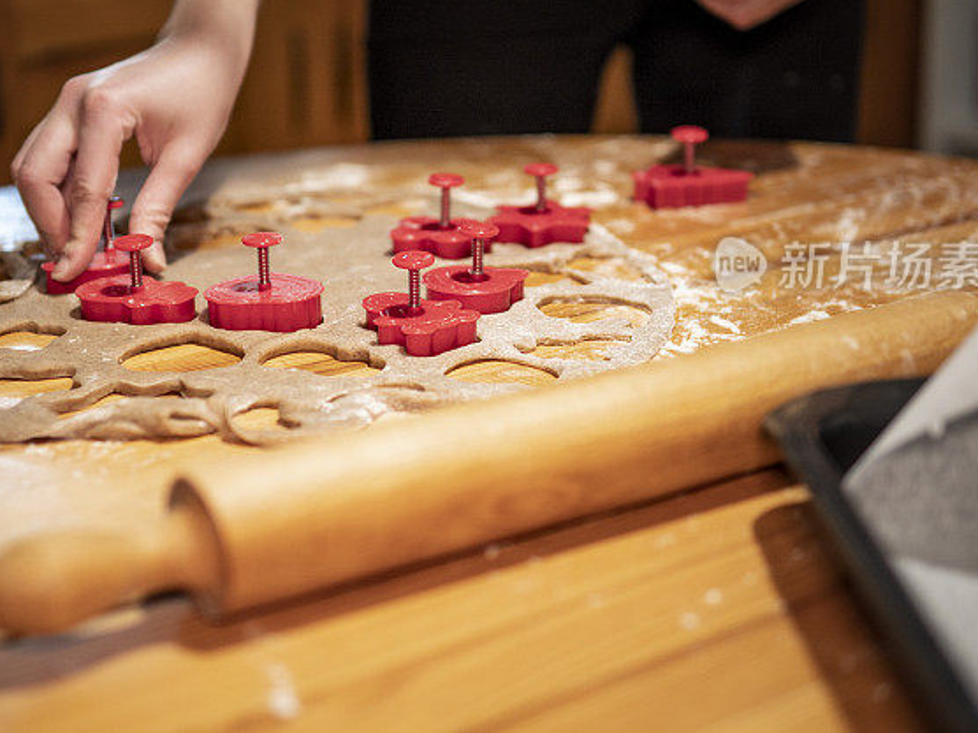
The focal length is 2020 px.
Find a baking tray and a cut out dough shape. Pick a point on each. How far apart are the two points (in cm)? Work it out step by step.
Baking tray: pixel (873, 575), depth ~ 69.5 cm
Cut out dough shape: pixel (247, 384), depth ~ 89.8 cm
Offset in the image plane ~ 23.7 cm
Depth offset = 89.8 - 69.5 = 20.3 cm
Total distance = sqrt(offset in the image plane**2 + depth offset**2) = sqrt(23.7**2 + 20.3**2) = 31.2 cm
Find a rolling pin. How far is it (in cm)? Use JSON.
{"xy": [465, 475], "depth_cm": 76.0}
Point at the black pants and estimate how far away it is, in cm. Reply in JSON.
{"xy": [579, 2], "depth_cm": 135.0}
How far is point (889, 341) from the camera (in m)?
0.848
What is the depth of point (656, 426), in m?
0.792
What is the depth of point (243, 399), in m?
0.881
